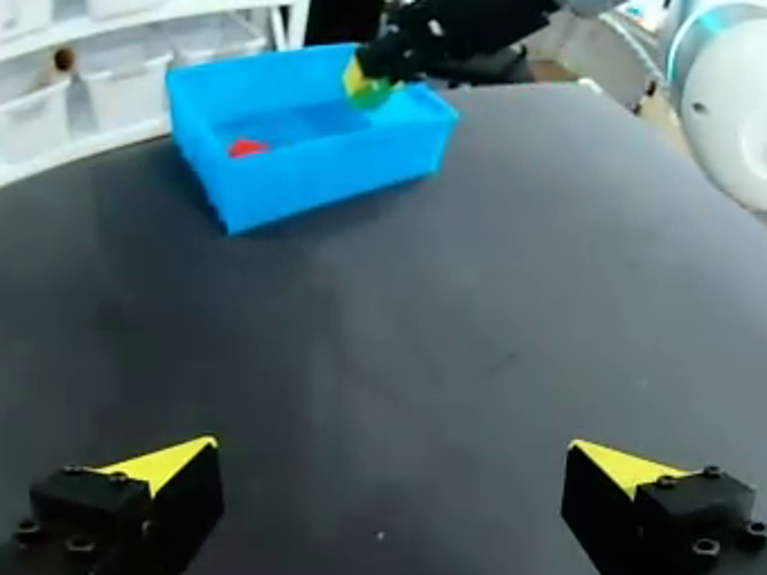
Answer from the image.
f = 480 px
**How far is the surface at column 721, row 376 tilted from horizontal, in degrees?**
0

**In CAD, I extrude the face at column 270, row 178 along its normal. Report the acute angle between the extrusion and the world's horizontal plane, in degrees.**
2

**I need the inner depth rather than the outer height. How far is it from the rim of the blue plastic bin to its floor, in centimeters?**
6.8

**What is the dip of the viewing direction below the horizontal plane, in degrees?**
48

